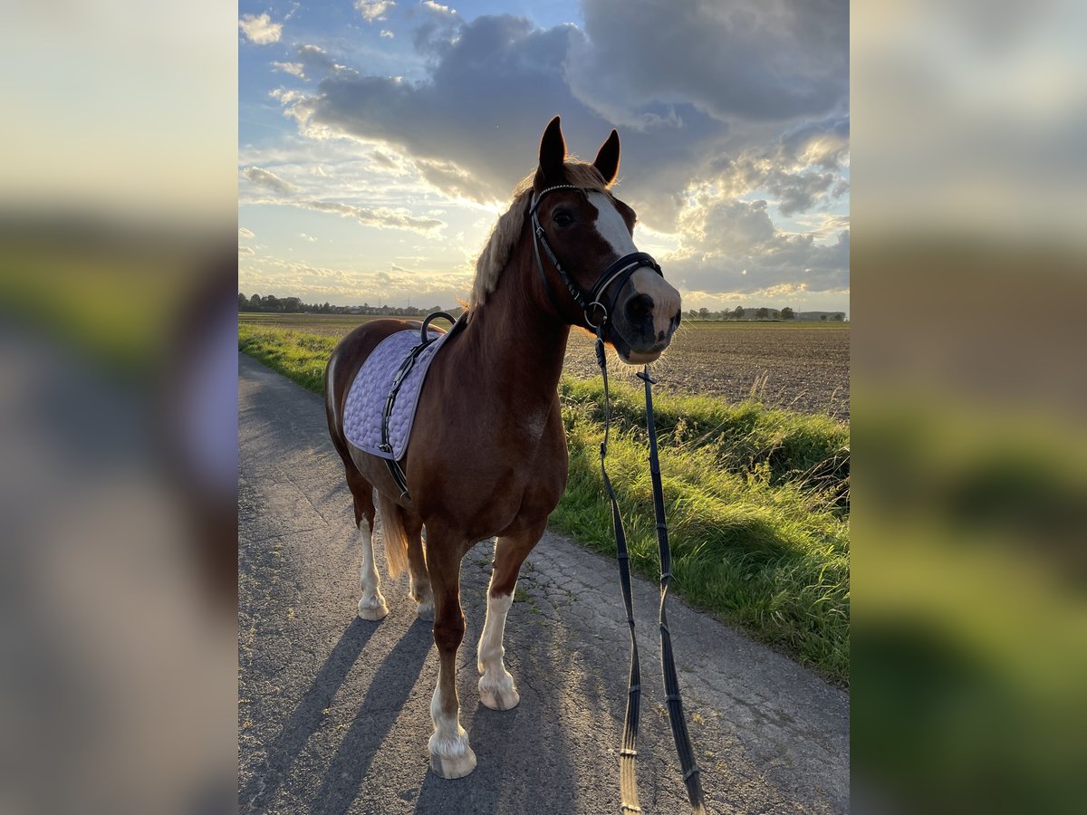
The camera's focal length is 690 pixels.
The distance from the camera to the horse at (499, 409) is 190 cm.
